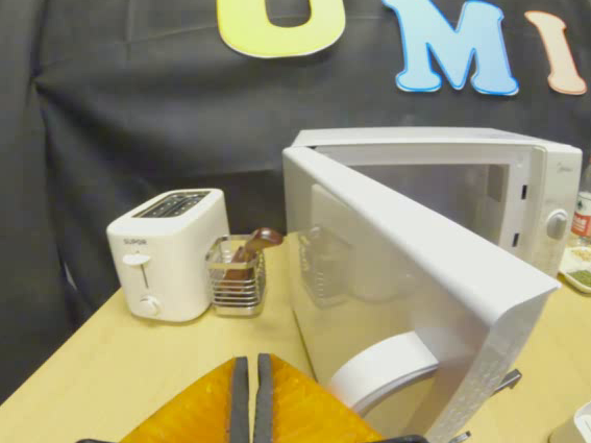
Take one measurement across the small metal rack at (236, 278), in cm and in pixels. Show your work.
Actual size ~ 8.9 cm
Edge pixels: (207, 277), (264, 274)
Apparent size = sqrt((264 - 207)**2 + (277 - 274)**2) = 57 px
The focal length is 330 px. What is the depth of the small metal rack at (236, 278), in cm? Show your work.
Depth = focal length * actual size / apparent size = 330 * 8.9 / 57 = 51.5 cm
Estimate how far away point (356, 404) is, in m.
0.10
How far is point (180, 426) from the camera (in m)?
0.08
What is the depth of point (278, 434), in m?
0.08
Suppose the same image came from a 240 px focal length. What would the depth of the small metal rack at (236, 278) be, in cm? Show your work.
Depth = focal length * actual size / apparent size = 240 * 8.9 / 57 = 37.5 cm
